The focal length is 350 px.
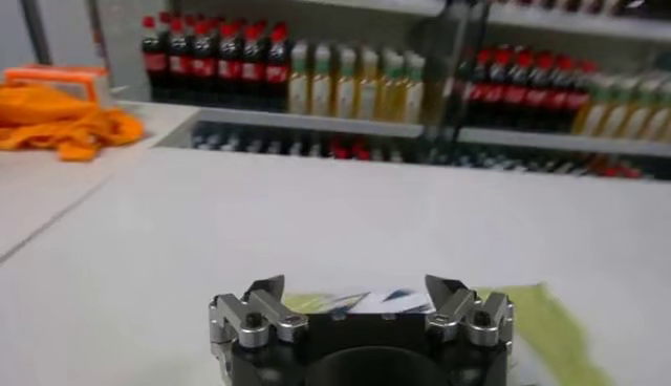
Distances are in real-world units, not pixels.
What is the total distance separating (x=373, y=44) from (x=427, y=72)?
284mm

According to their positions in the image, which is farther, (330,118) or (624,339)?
(330,118)

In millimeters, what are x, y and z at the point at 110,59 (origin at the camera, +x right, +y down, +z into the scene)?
(-642, -396, 976)

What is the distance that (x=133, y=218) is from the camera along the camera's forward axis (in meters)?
0.397

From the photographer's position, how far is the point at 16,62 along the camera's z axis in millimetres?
1453

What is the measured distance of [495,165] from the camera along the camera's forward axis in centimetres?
121.9

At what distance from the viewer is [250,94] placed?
1.056 m

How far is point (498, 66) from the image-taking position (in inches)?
42.01

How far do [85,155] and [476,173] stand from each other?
0.637 meters

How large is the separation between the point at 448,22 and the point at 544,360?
0.941 meters

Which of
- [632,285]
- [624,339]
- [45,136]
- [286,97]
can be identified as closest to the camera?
[624,339]

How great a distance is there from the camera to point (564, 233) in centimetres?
46.3

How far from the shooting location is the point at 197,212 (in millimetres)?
422

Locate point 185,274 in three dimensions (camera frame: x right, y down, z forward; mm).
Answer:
(-142, 71, 324)

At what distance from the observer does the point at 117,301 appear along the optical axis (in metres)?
0.287

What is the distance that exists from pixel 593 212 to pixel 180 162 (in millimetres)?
647

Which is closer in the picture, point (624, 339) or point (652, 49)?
point (624, 339)

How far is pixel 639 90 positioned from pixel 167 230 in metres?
1.441

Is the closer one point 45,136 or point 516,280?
point 516,280

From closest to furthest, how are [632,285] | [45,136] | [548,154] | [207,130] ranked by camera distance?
[632,285]
[45,136]
[207,130]
[548,154]

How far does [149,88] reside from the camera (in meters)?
1.036

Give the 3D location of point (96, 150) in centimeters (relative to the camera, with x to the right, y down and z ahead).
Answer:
(-38.5, -7.7, 55.3)

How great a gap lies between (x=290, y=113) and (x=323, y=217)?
0.709 meters
